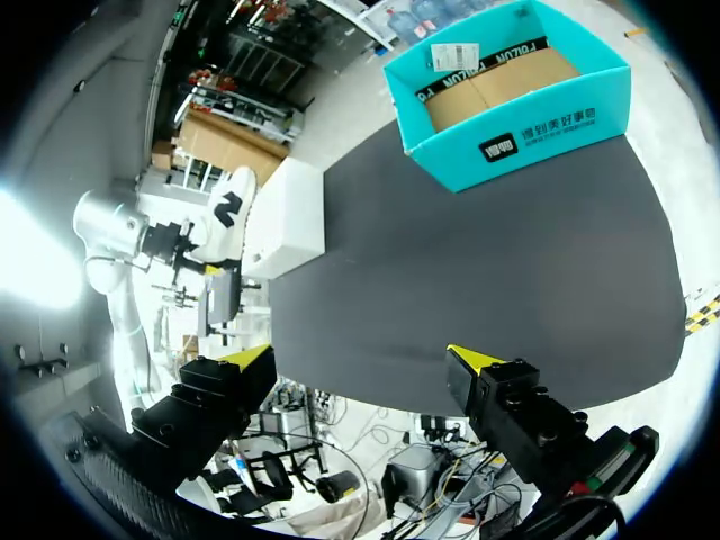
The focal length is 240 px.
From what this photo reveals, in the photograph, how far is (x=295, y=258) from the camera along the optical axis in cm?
70.8

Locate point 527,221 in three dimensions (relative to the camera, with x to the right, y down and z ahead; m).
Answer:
(0.266, -0.071, 0.312)

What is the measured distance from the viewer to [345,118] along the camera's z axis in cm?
228.3

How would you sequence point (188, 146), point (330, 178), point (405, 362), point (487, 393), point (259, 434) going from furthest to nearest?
point (188, 146) > point (259, 434) > point (330, 178) > point (405, 362) > point (487, 393)

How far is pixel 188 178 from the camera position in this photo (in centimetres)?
401.2

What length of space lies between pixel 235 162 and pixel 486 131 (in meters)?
3.89

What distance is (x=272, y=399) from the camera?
2.05m

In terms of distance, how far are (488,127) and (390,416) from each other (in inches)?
61.07

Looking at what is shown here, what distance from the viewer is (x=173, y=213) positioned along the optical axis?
12.485 feet

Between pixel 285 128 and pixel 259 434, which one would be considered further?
pixel 285 128

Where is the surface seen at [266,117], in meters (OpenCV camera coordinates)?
(-1.463, -2.256, 2.921)

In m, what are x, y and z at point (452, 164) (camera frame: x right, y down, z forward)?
(0.143, -0.158, 0.333)

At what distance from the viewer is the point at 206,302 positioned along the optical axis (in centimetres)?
239.7

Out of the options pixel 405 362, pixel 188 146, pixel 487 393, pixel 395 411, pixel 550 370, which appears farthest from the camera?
pixel 188 146

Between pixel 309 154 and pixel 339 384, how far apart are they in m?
2.80

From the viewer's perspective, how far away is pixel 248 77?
330.5 centimetres

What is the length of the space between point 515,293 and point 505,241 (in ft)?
0.28

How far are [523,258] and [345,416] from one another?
1.76 m

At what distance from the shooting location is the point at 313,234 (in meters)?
0.68

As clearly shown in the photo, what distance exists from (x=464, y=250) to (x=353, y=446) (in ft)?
5.89

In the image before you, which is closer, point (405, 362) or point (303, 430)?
point (405, 362)

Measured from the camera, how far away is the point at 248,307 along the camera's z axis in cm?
165.8

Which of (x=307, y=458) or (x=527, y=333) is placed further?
(x=307, y=458)
